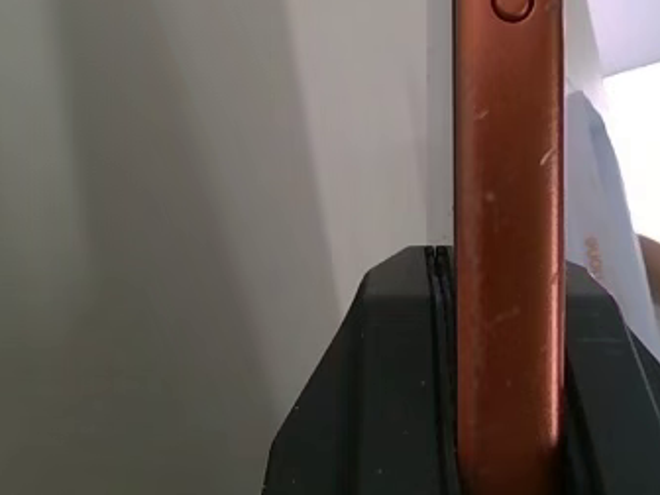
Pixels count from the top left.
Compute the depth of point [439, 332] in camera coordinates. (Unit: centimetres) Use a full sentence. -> Point [439, 332] lies at roughly 7.4 centimetres from the camera.
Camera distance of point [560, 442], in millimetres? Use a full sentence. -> The estimated depth of point [560, 442] from the camera is 63 millimetres.
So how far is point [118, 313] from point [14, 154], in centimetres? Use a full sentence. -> The segment joining point [118, 313] and point [14, 154] has a length of 2.4 centimetres.
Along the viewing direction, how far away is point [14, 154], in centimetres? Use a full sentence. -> The range from the camera to point [14, 154] is 9.5 centimetres.
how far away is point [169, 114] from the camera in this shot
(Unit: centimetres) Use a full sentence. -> Point [169, 114] has a depth from the camera of 12.3 centimetres.
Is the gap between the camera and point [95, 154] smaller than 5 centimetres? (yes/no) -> No
